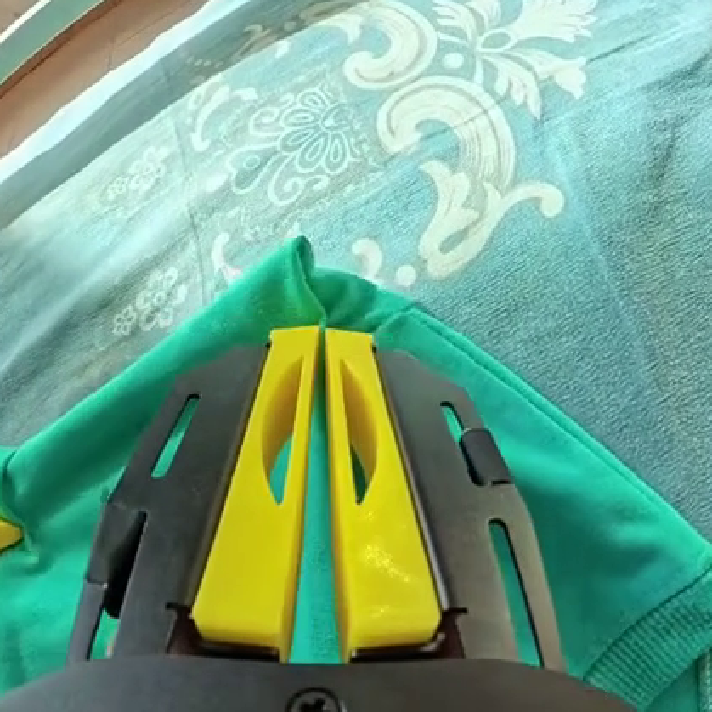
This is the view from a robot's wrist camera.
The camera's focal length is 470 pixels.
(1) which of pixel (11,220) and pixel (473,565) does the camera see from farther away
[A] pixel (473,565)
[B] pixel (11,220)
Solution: [B] pixel (11,220)
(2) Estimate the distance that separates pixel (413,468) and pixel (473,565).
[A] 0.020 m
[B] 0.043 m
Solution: [A] 0.020 m
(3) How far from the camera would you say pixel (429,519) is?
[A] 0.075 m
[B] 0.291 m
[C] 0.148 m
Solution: [A] 0.075 m
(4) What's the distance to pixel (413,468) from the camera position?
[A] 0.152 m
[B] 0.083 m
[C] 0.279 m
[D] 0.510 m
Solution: [B] 0.083 m
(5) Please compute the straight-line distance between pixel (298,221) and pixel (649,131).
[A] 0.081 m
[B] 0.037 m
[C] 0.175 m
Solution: [C] 0.175 m
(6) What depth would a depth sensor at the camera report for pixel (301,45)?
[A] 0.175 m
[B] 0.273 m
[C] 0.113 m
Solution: [B] 0.273 m
